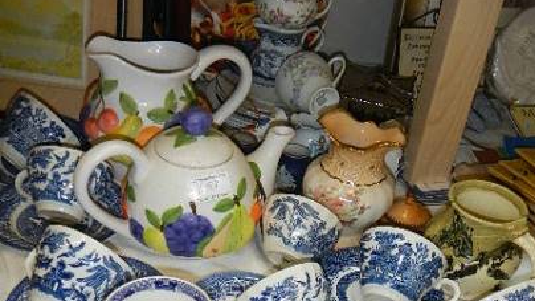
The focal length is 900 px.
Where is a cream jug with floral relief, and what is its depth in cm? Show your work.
Location: (354, 171)
Endpoints: (348, 243), (356, 121)
Span in pixels = sqrt((356 - 348)^2 + (243 - 121)^2) = 122 px
Actual span ≈ 13.7 cm
Depth = focal length * actual span / span in pixels = 900 * 13.7 / 122 = 101.1 cm
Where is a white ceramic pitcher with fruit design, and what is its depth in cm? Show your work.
Location: (151, 85)
Endpoints: (85, 101), (249, 65)
Span in pixels = sqrt((249 - 85)^2 + (101 - 65)^2) = 168 px
Actual span ≈ 18.0 cm
Depth = focal length * actual span / span in pixels = 900 * 18.0 / 168 = 96.4 cm
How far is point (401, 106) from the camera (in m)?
1.26
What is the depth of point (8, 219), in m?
0.98
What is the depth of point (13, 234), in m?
0.97
